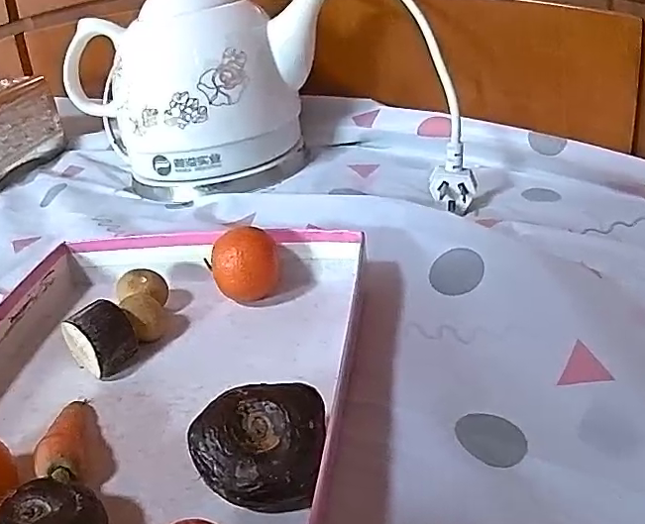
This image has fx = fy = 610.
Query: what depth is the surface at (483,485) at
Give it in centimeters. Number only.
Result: 20.6
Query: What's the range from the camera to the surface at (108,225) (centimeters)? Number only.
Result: 41.5
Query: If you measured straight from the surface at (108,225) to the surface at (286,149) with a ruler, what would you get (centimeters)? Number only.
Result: 15.5
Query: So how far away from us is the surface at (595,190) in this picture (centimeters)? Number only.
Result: 43.7
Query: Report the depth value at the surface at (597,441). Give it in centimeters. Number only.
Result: 22.6
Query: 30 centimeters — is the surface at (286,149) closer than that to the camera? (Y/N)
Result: N
